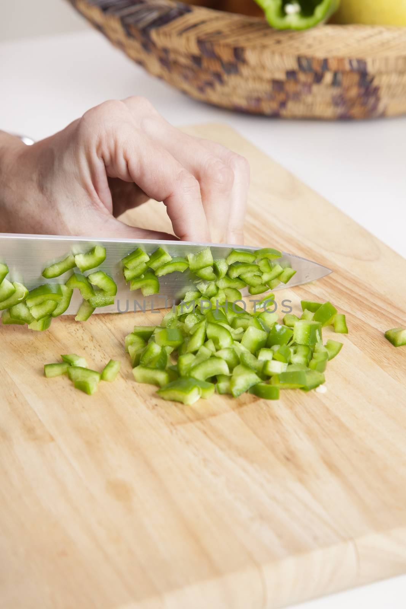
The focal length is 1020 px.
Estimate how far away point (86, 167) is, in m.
0.469
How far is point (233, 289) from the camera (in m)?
0.478
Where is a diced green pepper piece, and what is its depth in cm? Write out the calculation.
Pixel: (181, 391)
Opposite edges: (156, 391), (201, 390)
Size in the image = √((201 − 156)² + (391 − 390)²) = 45 px
Actual size ≈ 1.8 cm
Distance from the camera = focal length × actual size / size in the image = 1020 × 1.8 / 45 = 40.8 cm
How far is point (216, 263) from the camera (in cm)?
46.8
